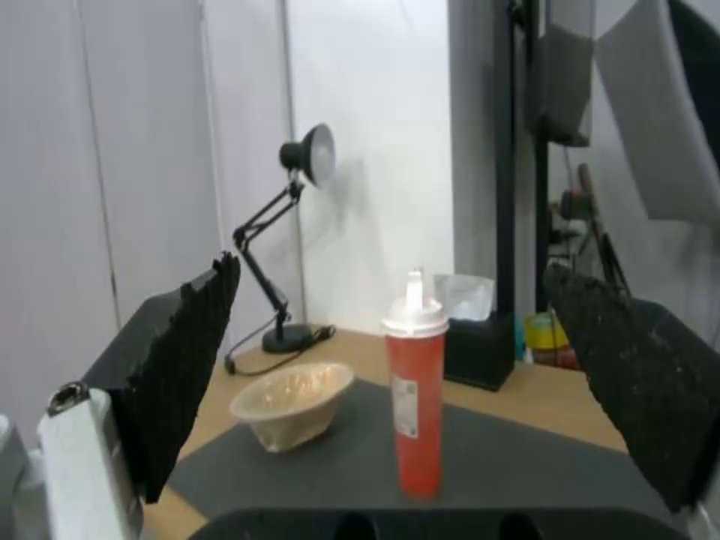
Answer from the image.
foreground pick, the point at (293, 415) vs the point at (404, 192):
point at (293, 415)
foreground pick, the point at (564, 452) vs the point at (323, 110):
point at (564, 452)
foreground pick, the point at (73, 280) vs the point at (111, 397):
point at (111, 397)
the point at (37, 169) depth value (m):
0.941
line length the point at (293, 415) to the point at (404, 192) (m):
0.586
